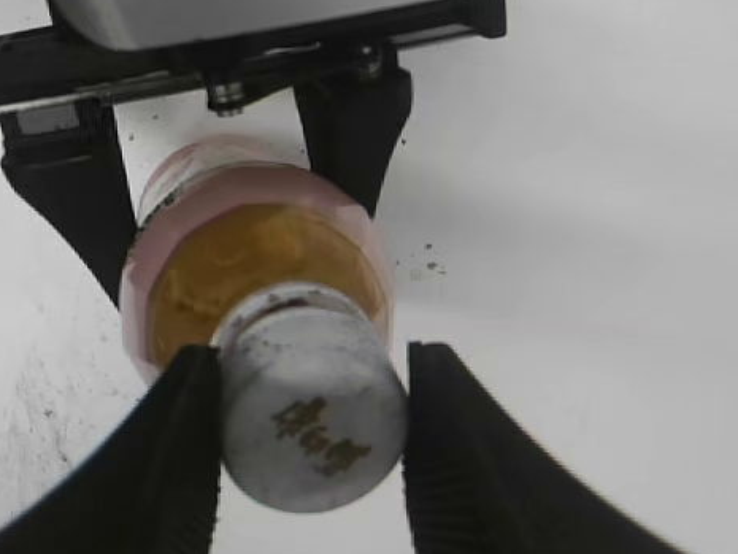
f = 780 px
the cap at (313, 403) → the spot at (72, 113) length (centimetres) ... 10.8
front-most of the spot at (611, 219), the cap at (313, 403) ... cap at (313, 403)
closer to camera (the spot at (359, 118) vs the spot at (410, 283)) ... spot at (359, 118)
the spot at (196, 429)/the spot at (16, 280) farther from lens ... spot at (16, 280)
